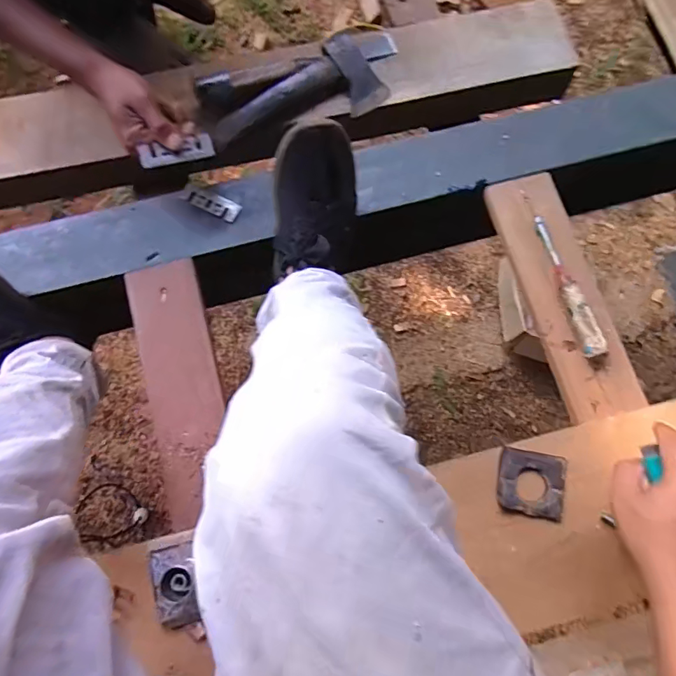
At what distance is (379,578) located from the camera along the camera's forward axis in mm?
222

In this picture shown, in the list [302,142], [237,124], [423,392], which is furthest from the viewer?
[423,392]

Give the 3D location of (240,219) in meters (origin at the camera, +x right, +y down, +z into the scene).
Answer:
(-0.132, -0.162, 0.637)

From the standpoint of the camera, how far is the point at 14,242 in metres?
0.64

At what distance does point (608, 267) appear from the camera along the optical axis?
5.298 feet

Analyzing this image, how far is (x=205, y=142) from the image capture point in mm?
565

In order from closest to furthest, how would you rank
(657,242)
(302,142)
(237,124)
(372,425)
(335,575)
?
(335,575)
(372,425)
(302,142)
(237,124)
(657,242)

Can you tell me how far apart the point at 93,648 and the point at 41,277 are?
1.538 feet

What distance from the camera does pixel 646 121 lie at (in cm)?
66.6

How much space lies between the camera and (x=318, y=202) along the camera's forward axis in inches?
21.84

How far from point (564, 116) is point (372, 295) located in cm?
98.9

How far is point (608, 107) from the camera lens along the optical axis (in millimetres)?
678

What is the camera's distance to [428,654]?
0.750 feet

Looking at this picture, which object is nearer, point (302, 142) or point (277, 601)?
point (277, 601)

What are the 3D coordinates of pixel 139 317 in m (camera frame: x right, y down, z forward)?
(-0.256, -0.027, 0.604)

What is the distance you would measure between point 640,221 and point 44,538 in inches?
77.74

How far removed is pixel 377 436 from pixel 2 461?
30.5cm

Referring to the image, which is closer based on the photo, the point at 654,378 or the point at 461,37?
the point at 461,37

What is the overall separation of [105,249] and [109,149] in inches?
11.03

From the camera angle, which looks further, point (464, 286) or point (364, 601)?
point (464, 286)

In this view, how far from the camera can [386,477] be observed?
236 millimetres

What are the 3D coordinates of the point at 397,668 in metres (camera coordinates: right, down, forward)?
(0.028, 0.154, 0.218)

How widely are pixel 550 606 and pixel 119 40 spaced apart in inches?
39.53
